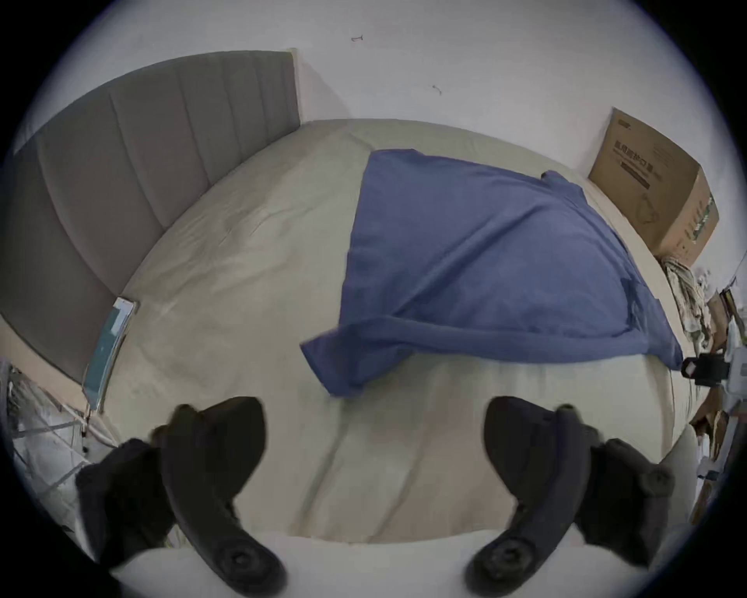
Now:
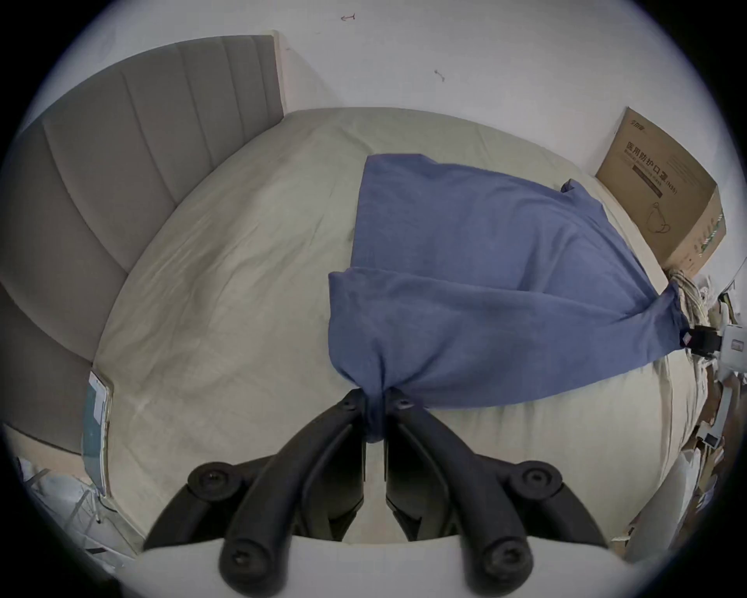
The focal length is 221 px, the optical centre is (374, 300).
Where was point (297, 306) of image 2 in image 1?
[315, 233]
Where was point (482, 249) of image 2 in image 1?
[457, 205]
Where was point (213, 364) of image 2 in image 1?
[244, 270]
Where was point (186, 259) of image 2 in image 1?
[224, 214]
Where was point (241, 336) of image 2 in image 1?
[270, 251]
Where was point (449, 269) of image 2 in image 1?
[429, 215]
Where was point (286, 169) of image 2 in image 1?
[306, 160]
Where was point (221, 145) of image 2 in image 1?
[249, 143]
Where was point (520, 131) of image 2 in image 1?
[511, 136]
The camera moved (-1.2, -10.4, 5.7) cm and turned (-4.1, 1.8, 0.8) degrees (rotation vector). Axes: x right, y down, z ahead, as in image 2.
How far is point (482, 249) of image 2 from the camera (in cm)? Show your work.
Same point in image 1: (457, 205)
Lens distortion: too large to triangulate
Depth ≈ 23.1 cm
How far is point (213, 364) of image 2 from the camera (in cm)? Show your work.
Same point in image 1: (244, 270)
Lens distortion: too large to triangulate
Depth ≈ 15.7 cm
